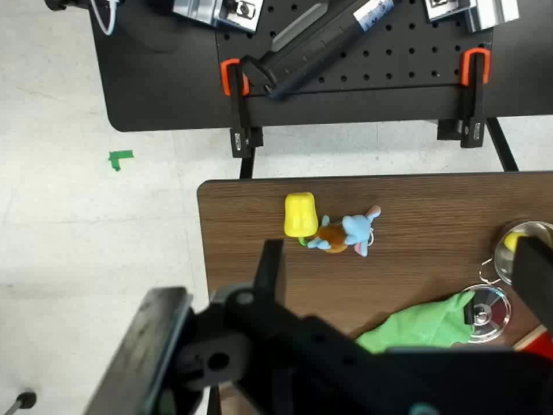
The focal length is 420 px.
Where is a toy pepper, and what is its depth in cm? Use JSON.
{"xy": [300, 214], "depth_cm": 51.0}
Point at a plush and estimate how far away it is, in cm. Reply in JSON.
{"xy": [357, 228], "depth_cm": 54.0}
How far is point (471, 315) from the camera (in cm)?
61.3
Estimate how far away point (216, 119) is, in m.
0.52
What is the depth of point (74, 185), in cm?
127.5
